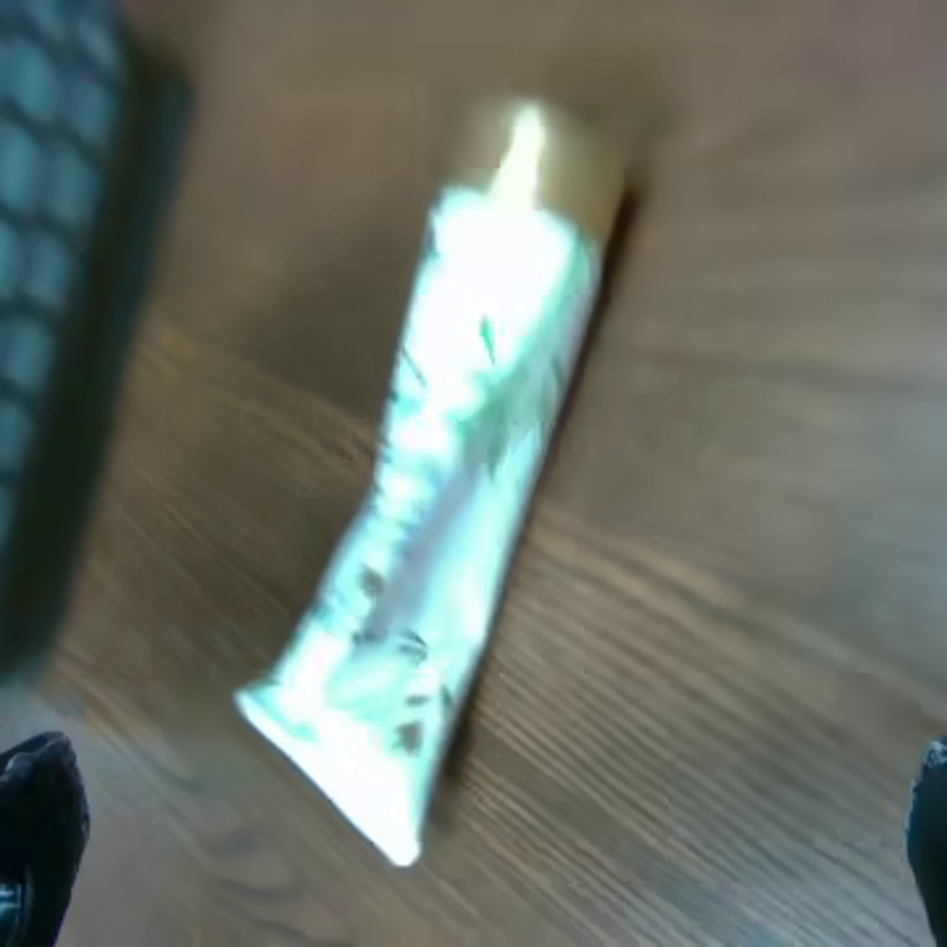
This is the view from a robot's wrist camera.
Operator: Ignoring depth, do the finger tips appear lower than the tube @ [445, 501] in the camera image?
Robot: yes
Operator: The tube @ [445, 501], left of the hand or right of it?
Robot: left
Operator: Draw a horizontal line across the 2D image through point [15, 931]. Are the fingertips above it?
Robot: yes
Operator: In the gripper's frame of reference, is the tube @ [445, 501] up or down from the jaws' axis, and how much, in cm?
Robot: down: 3.7
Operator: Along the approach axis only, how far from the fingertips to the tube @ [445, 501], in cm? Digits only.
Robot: 14.3
